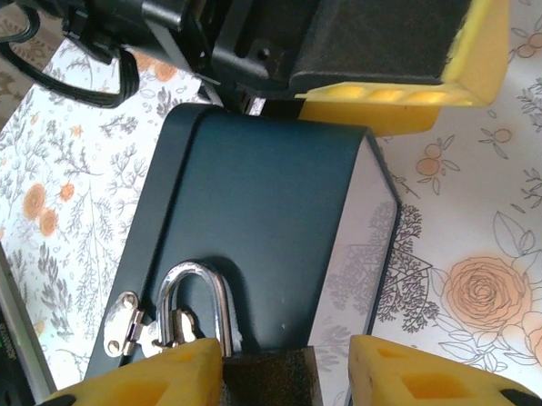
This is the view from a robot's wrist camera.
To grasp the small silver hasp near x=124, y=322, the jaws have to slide left.
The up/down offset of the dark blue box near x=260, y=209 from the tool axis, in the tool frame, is 2.5 cm up.
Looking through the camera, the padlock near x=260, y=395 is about 8.2 cm away.
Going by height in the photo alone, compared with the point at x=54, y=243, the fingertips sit lower.
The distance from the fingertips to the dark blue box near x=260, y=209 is 4.5 cm.
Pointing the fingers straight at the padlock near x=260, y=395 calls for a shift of 0.6 cm to the left and 0.1 cm down.
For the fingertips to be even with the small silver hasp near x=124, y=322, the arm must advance 2.7 cm.
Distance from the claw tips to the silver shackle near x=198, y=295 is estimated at 4.1 cm.
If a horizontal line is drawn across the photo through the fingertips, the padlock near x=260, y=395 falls below it.
